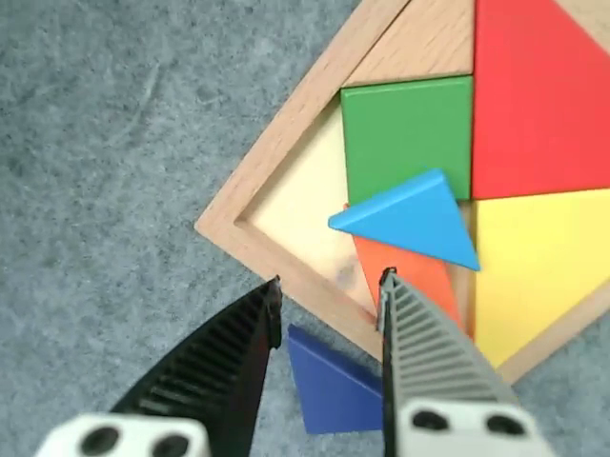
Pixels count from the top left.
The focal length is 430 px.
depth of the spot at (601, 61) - 11.0 cm
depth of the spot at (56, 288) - 16.2 cm
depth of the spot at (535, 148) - 11.9 cm
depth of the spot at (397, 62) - 11.4 cm
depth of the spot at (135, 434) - 7.2 cm
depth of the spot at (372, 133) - 12.1 cm
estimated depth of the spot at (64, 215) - 15.1 cm
